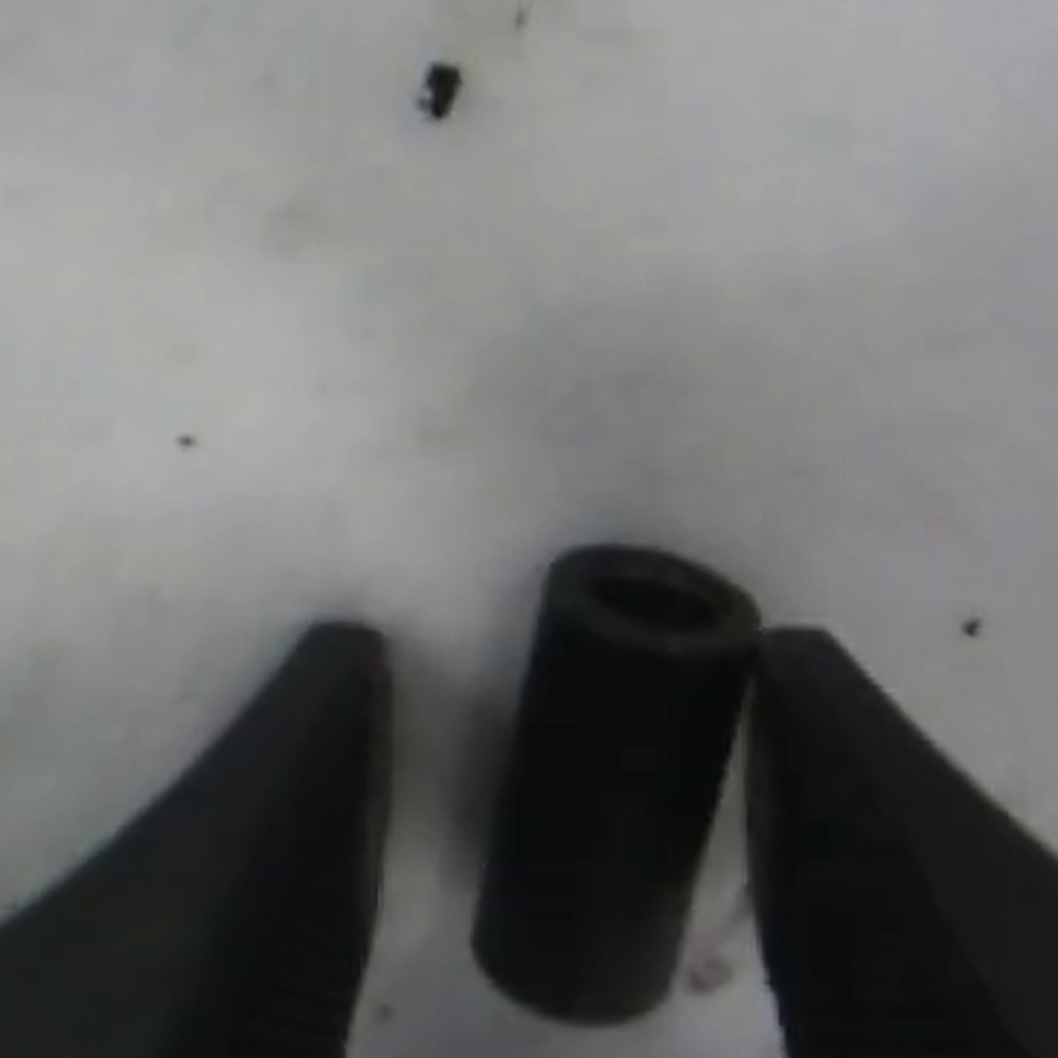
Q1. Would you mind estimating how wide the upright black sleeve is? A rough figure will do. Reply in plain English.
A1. To grasp the upright black sleeve, the gripper must open about 2 cm.

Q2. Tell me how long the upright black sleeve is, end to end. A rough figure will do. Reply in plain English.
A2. The real-world length of the upright black sleeve comes to approximately 4 cm.

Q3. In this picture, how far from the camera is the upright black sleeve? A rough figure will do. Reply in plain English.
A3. The depth of the upright black sleeve is 11 cm.

